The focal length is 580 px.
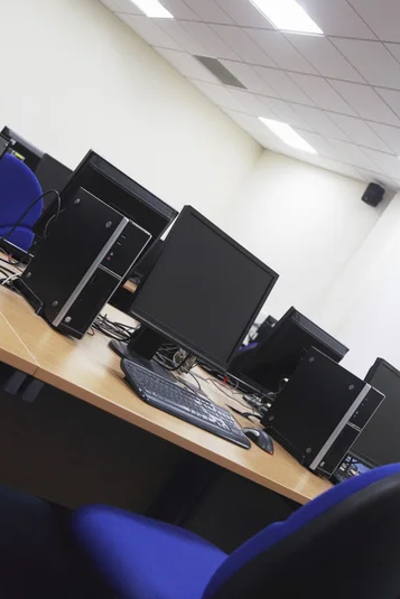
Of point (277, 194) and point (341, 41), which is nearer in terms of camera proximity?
point (341, 41)

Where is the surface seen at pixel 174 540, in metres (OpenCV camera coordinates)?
(-0.06, 0.53, 1.29)

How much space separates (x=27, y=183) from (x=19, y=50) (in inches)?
135

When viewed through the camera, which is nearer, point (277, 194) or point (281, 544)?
point (281, 544)

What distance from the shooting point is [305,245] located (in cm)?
686

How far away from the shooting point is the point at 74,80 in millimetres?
6160

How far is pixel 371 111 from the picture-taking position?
451 centimetres

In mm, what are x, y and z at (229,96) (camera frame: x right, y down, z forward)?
(328, -2285, 6458)

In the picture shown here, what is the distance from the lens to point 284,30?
4.20 metres

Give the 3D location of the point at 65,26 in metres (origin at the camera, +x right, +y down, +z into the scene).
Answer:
(-1.40, -2.85, 5.97)

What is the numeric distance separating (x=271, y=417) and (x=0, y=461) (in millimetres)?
1049

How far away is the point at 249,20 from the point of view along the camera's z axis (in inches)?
173

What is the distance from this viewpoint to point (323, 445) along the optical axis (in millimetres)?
2050

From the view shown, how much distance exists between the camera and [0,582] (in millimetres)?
1256

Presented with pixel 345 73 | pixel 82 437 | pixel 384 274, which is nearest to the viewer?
pixel 82 437

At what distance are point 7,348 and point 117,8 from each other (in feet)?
19.1

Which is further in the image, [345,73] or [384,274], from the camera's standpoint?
[384,274]

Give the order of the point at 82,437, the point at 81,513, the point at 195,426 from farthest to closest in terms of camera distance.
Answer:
1. the point at 82,437
2. the point at 195,426
3. the point at 81,513

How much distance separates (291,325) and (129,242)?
1053mm

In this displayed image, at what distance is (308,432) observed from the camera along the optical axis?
2118 mm

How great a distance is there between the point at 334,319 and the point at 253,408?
146 inches

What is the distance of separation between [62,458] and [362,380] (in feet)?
3.49

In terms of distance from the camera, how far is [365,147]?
210 inches
